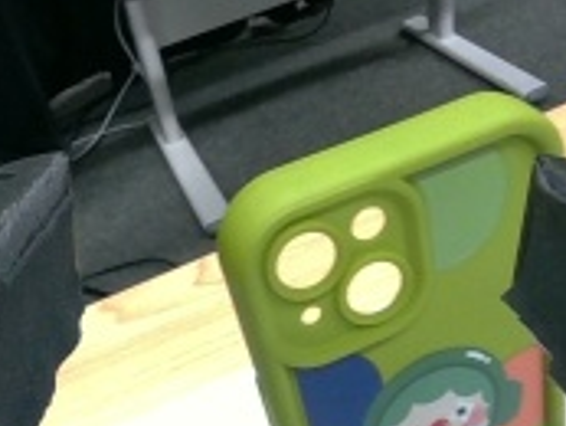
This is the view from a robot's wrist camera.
Operator: What's the z-distance of point (374, 86) from the camera, in centimeters?
Robot: The range from the camera to point (374, 86) is 178 cm.
Operator: What's the 3D distance point (476, 329) to point (374, 86), in centimeters?
Robot: The distance from point (476, 329) to point (374, 86) is 165 cm.
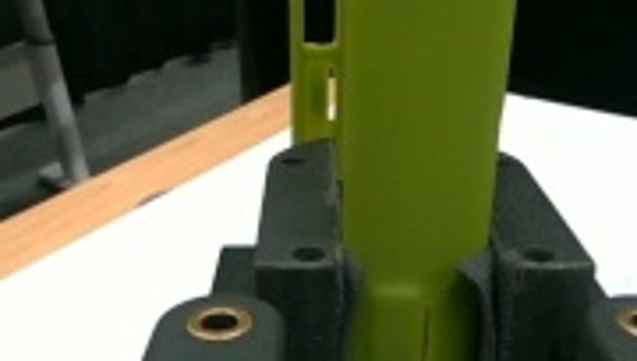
Operator: What's the z-distance of point (320, 214) from the camera, in centimeters?
Robot: The range from the camera to point (320, 214) is 9 cm.
Operator: What's the 3D distance point (560, 33) to point (376, 115), in centimeters?
Robot: The distance from point (560, 33) to point (376, 115) is 103 cm.
